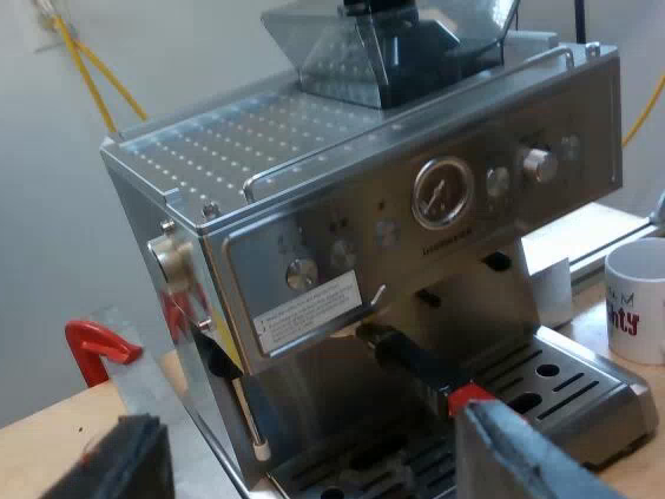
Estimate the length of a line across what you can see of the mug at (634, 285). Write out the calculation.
Actual size ≈ 11.7 cm
Edge pixels: (634, 241), (634, 362)
Size in pixels = 362 − 241 = 121 px
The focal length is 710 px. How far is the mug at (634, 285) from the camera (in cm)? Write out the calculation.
Depth = focal length × actual size ÷ size in pixels = 710 × 11.7 ÷ 121 = 68.7 cm
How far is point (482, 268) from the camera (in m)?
0.627
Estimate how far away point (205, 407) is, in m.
0.630
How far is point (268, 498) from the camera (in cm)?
57.7
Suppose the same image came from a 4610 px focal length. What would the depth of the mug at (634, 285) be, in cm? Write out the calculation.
Depth = focal length × actual size ÷ size in pixels = 4610 × 11.7 ÷ 121 = 445.8 cm
